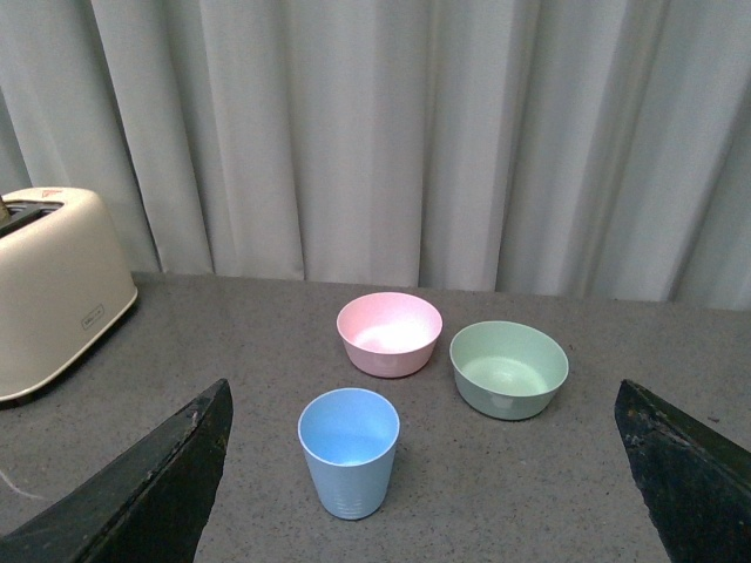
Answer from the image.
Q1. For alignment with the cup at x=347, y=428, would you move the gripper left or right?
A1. left

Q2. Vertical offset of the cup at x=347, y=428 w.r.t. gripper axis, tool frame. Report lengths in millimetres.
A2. down: 237 millimeters

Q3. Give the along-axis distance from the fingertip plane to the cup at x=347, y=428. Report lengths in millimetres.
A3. about 211 millimeters

